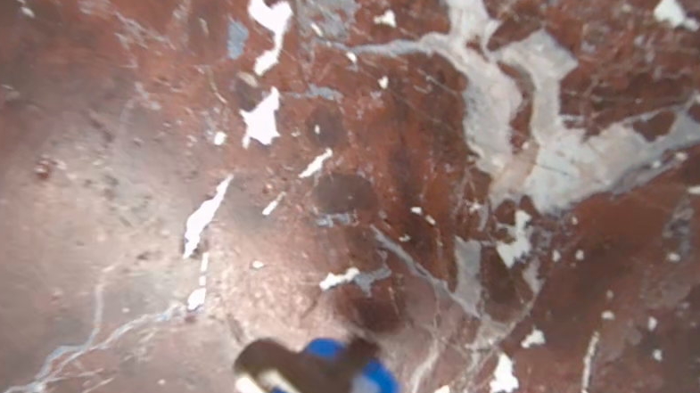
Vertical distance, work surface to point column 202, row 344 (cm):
0
